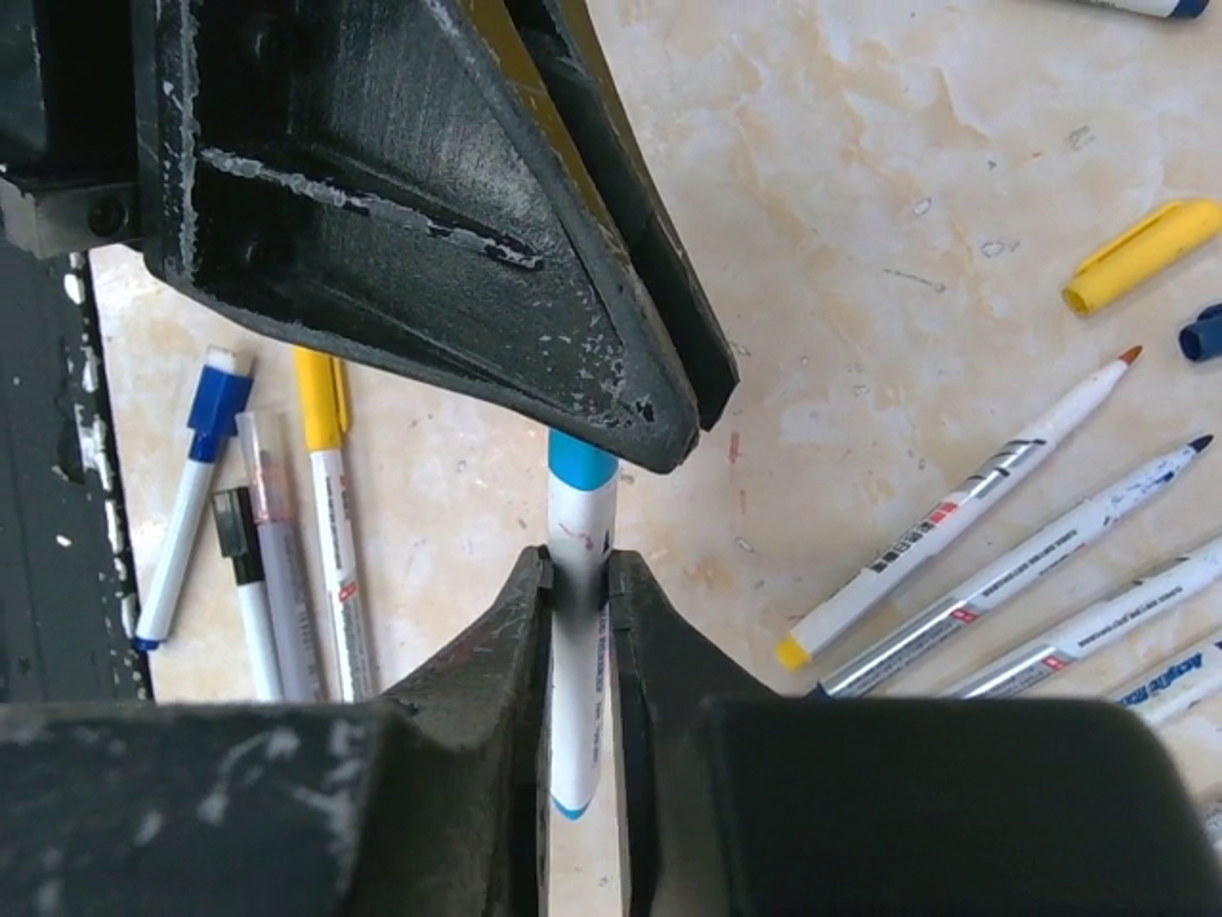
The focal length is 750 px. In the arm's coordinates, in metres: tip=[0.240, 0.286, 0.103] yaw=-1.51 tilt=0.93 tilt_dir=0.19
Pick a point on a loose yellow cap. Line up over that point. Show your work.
Loose yellow cap: pixel (1142, 255)
Spot straight below the gripper: (592, 566)
Error right in the image: about 0.140 m
Error up in the image: about 0.082 m
Image right, in the arm's axes = (cos(yaw), sin(yaw)) = (cos(-1.51), sin(-1.51)) = (0.061, -0.998)
Image up, in the arm's axes = (-sin(yaw), cos(yaw)) = (0.998, 0.061)
Move = error right * image right + error up * image up = 0.140 * (0.061, -0.998) + 0.082 * (0.998, 0.061) = (0.090, -0.135) m
New position = tip + move = (0.240, 0.286) + (0.090, -0.135) = (0.330, 0.151) m
Length of the move = sqrt(0.090^2 + (-0.135)^2) = 0.162 m
Lined up to begin with (within 0.02 m)? 0.162 >= 0.02, so no
